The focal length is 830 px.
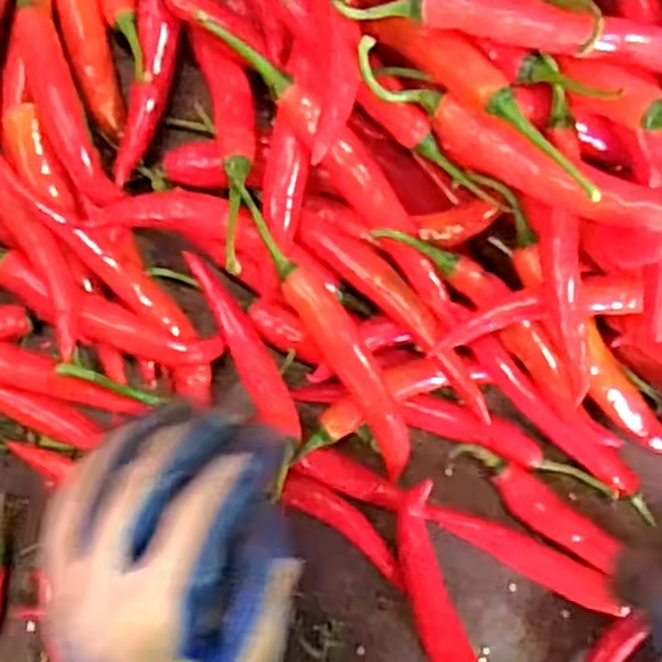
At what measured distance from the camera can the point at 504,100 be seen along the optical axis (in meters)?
0.32

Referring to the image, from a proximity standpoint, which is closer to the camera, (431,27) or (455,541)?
(431,27)

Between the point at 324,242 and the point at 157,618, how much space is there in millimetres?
197

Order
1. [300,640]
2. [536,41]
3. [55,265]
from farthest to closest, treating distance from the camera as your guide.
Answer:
[300,640] → [55,265] → [536,41]

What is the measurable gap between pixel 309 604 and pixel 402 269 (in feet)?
0.59

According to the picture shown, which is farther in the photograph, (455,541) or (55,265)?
(455,541)

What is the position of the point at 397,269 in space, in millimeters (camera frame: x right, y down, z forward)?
(31, -28, 391)

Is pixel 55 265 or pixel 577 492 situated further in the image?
pixel 577 492

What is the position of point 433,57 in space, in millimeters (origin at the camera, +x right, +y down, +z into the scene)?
(41, -111, 347)

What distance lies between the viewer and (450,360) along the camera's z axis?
1.262 ft

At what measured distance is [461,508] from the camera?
16.75 inches

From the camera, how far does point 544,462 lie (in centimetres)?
42.0

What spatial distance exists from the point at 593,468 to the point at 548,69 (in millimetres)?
194

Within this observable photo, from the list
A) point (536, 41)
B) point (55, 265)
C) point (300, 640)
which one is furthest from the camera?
point (300, 640)

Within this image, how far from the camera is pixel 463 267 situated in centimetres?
38.3

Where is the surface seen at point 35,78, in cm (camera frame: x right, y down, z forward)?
(-13.5, -11.4, 38.3)

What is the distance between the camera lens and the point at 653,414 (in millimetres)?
425

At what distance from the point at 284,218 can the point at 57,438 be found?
0.16m

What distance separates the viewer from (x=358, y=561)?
0.43m

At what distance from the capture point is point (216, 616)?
27.7 centimetres

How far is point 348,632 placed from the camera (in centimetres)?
42.3

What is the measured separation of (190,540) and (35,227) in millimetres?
182

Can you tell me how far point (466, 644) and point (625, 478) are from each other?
4.59 inches
